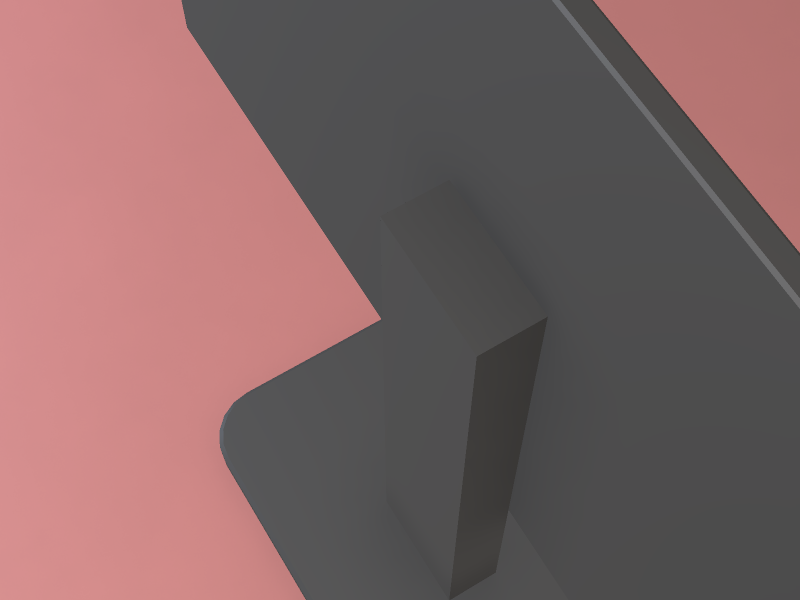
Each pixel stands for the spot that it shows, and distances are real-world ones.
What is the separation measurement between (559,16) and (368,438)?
1.317ft

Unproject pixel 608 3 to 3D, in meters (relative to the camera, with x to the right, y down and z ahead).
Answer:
(0.116, -0.165, 0.847)

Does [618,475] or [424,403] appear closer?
[618,475]

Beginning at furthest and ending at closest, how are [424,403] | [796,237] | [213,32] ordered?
[796,237]
[213,32]
[424,403]

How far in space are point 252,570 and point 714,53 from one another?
37.6cm

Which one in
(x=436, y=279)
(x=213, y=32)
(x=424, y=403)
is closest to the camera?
(x=436, y=279)

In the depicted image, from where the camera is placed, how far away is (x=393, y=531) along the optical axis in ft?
2.303

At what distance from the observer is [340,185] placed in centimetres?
60.7

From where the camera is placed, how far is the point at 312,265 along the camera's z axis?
0.774 metres

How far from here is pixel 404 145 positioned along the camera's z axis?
502 mm

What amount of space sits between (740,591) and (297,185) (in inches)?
12.56

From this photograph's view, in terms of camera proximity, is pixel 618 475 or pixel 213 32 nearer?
pixel 618 475

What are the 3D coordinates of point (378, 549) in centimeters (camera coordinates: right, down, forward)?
(-1.0, 11.4, 69.8)

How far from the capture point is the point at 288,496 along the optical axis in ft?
2.328

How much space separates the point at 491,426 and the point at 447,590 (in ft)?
0.627

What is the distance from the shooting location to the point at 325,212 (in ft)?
2.145

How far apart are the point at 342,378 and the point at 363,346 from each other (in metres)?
0.020

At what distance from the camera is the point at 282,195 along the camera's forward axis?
31.20 inches

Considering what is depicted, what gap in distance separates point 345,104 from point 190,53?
0.312 metres

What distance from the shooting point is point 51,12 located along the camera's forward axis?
0.844 m

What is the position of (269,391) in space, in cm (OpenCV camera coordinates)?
(-6.3, 4.4, 73.3)

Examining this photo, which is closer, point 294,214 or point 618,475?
point 618,475

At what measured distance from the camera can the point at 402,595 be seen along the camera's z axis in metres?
0.689
